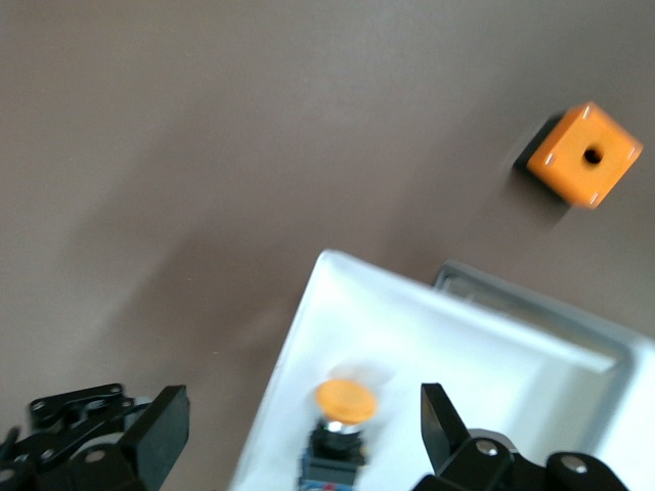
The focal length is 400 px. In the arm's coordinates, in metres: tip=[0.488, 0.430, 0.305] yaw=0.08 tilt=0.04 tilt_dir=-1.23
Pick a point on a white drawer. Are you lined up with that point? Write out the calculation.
White drawer: pixel (409, 327)
Where the gripper would land: (310, 320)
Offset right in the picture ~ 0.064 m
Offset up in the picture ~ -0.006 m
Picture right, in the arm's axes = (cos(yaw), sin(yaw)) = (cos(0.08), sin(0.08)) = (0.997, 0.080)
Picture up, in the arm's axes = (-sin(yaw), cos(yaw)) = (-0.080, 0.997)
Move = offset right * picture right + offset up * picture up = 0.064 * (0.997, 0.080) + (-0.006) * (-0.080, 0.997) = (0.064, -0.001) m
New position = tip + move = (0.488, 0.430) + (0.064, -0.001) = (0.552, 0.429) m
Length of the move = sqrt(0.064**2 + (-0.001)**2) = 0.064 m
Lined up (within 0.02 m)? 0.064 >= 0.02, so no
